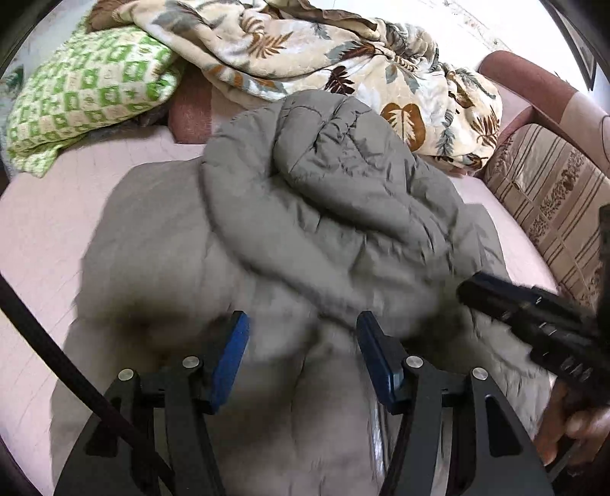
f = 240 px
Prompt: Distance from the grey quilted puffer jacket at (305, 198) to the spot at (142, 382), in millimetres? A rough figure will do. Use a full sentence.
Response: The spot at (142, 382) and the grey quilted puffer jacket at (305, 198) are 145 millimeters apart.

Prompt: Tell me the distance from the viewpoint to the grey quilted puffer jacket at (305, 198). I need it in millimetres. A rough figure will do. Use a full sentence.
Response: Looking through the camera, the grey quilted puffer jacket at (305, 198) is about 161 millimeters away.

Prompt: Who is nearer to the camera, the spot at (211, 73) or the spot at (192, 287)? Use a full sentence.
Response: In the depth comparison of the spot at (211, 73) and the spot at (192, 287), the closer one is the spot at (192, 287).

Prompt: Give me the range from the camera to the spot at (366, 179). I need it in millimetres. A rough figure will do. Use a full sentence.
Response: In camera coordinates, the spot at (366, 179) has a depth of 157 millimeters.

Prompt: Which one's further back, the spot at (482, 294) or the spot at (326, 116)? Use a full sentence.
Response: Looking at the spot at (482, 294) and the spot at (326, 116), the one further back is the spot at (326, 116).

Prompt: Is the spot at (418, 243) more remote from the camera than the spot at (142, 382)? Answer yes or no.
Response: Yes

